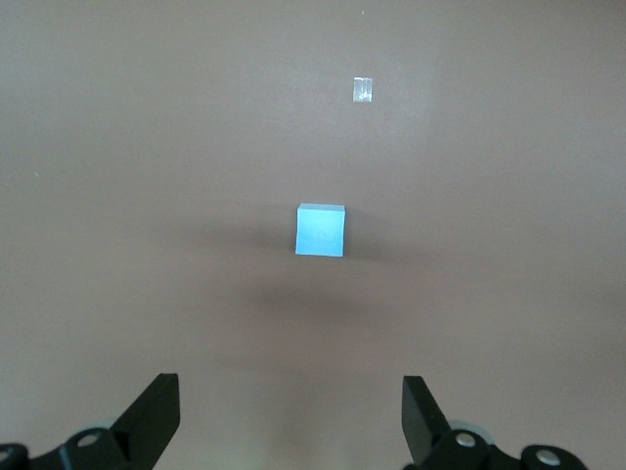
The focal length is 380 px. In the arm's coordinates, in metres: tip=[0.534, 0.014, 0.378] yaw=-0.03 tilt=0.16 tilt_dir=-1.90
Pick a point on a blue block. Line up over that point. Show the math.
Blue block: at (320, 220)
Going straight down, the gripper lands at: (319, 227)
Error right in the picture: about 0.001 m
Error up in the picture: about 0.008 m
Picture right, in the arm's axes = (cos(yaw), sin(yaw)) = (cos(-0.03), sin(-0.03)) = (1.000, -0.030)
Picture up, in the arm's axes = (-sin(yaw), cos(yaw)) = (0.030, 1.000)
Move = error right * picture right + error up * picture up = 0.001 * (1.000, -0.030) + 0.008 * (0.030, 1.000) = (0.001, 0.008) m
Target = tip + move = (0.534, 0.014) + (0.001, 0.008) = (0.535, 0.022) m
Distance to move = sqrt(0.001^2 + 0.008^2) = 0.008 m
Lined up before moving (within 0.02 m)? 0.008 < 0.02, so yes
